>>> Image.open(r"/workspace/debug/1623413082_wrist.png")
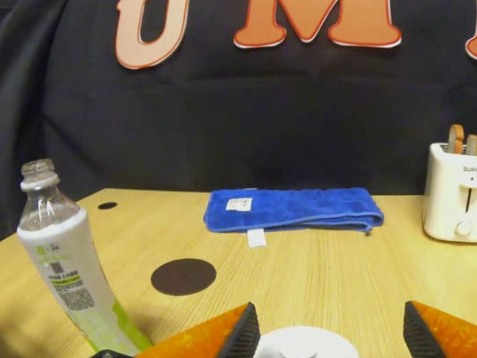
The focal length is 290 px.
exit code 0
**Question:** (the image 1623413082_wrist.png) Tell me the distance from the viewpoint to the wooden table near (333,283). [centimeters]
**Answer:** 32.0 cm

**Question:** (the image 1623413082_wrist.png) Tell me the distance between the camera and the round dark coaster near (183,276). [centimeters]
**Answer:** 36.6 cm

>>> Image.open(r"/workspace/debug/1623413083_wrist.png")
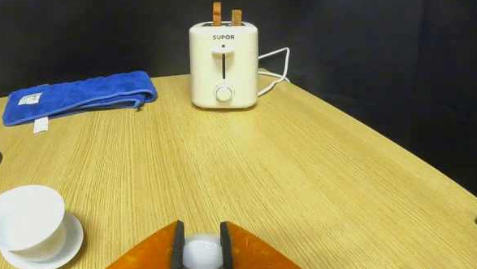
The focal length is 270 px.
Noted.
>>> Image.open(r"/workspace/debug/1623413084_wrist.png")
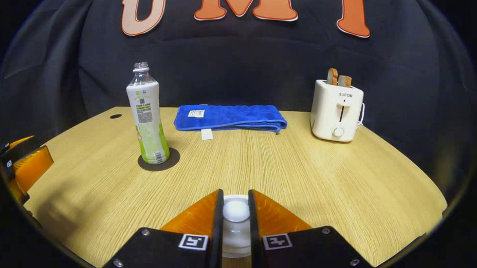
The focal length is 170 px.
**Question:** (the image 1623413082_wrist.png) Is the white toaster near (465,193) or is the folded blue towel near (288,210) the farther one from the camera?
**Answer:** the folded blue towel

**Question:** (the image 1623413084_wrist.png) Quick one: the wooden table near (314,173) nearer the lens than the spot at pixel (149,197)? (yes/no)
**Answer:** no

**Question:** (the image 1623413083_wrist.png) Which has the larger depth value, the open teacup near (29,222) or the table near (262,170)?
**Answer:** the table

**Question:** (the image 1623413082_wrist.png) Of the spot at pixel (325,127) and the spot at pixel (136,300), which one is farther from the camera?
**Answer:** the spot at pixel (325,127)

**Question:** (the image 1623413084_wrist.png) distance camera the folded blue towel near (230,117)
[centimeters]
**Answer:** 49.7 cm

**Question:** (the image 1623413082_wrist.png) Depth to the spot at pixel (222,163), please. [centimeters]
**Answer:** 69.6 cm

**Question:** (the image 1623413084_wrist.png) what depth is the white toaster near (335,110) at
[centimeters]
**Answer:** 36.7 cm

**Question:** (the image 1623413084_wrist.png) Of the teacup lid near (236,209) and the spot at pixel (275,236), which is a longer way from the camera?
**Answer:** the teacup lid near (236,209)

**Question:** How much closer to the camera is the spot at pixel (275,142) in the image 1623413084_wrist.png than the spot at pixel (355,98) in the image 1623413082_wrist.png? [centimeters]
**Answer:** 14.5 cm

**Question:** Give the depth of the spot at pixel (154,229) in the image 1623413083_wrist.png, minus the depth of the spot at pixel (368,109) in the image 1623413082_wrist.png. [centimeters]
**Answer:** -34.7 cm

